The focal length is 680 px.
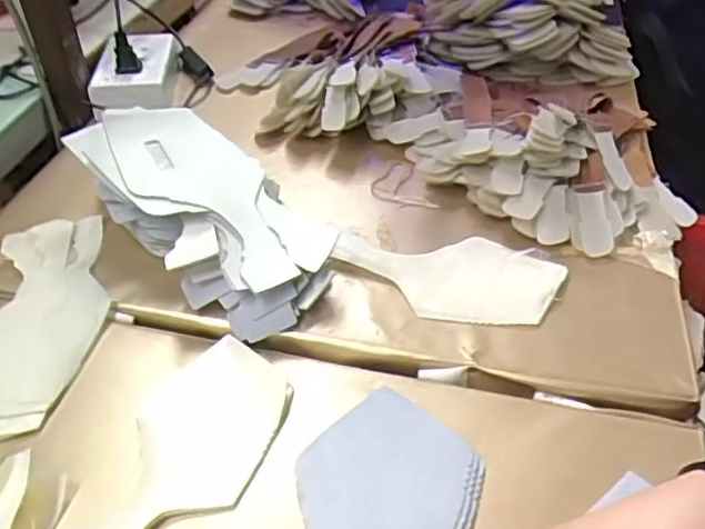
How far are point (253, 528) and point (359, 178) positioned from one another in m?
0.320

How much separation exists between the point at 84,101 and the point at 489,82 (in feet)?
1.335

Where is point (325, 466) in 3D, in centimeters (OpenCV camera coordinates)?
(-1.5, 11.1, 37.3)

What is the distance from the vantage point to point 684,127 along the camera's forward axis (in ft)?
3.090

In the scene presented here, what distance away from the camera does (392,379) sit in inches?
17.01

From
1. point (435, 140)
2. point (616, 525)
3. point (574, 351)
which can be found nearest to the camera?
point (616, 525)

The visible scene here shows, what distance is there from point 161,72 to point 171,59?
67 mm

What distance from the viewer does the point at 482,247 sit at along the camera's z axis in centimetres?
51.6

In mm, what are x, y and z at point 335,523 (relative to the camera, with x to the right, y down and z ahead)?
(-9, 135, 352)

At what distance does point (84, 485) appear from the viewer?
1.231 ft

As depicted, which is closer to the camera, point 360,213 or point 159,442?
point 159,442

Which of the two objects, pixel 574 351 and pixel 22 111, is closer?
pixel 574 351

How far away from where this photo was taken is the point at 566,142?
537mm

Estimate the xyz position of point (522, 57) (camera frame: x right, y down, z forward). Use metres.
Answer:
(0.171, -0.209, 0.683)

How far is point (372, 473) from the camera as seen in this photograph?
0.370 metres

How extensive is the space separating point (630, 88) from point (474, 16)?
182 millimetres

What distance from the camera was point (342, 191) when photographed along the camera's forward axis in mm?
576

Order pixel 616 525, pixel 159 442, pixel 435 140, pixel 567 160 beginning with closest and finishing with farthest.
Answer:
pixel 616 525 → pixel 159 442 → pixel 567 160 → pixel 435 140

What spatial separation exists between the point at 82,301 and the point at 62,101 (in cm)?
27.3

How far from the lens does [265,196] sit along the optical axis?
1.612ft

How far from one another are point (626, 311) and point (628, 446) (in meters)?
0.112

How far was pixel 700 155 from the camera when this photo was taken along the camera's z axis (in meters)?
0.963

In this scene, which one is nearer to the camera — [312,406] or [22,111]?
[312,406]
